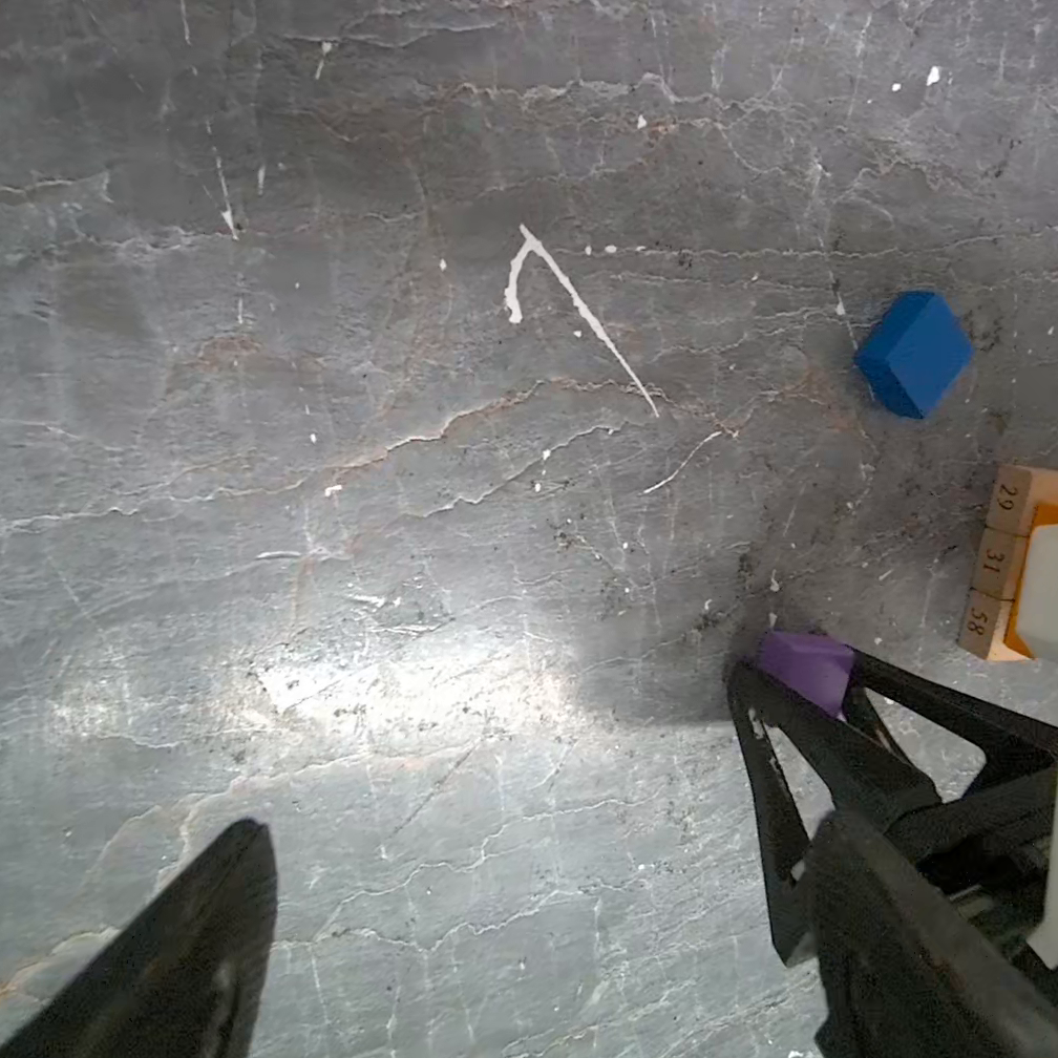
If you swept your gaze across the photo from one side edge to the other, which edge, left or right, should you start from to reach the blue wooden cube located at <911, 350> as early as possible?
Right.

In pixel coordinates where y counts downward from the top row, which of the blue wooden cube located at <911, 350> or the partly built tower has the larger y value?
The partly built tower.

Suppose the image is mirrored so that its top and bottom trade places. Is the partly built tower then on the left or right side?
Right.

